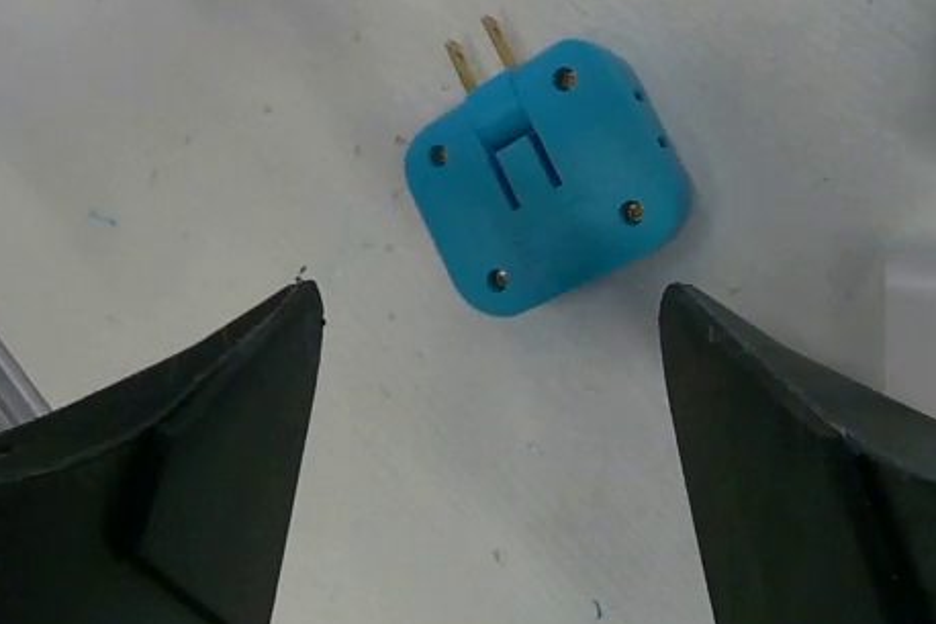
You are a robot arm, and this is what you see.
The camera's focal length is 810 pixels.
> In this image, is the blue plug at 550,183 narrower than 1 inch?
No.
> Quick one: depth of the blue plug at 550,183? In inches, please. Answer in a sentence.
Judging by eye, the blue plug at 550,183 is 7.7 inches from the camera.
